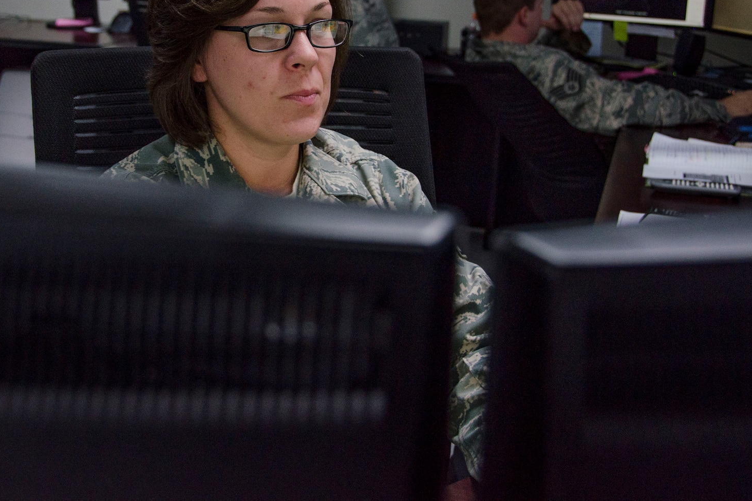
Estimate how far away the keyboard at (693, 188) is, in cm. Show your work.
Endpoints: (646, 183), (741, 190)
Physical span ≈ 18.2 cm
Span in the image = sqrt((741 - 646)^2 + (190 - 183)^2) = 95 px
Focal length ≈ 830 px
Distance = focal length * physical span / span in the image = 830 * 18.2 / 95 = 159.0 cm
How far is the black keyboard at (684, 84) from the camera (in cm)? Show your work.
Endpoints: (632, 80), (732, 93)
Physical span ≈ 31.6 cm
Span in the image = sqrt((732 - 632)^2 + (93 - 80)^2) = 101 px
Distance = focal length * physical span / span in the image = 830 * 31.6 / 101 = 259.7 cm
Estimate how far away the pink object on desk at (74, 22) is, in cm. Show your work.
Endpoints: (49, 24), (94, 23)
Physical span ≈ 20.6 cm
Span in the image = sqrt((94 - 49)^2 + (24 - 23)^2) = 45 px
Distance = focal length * physical span / span in the image = 830 * 20.6 / 45 = 380.0 cm
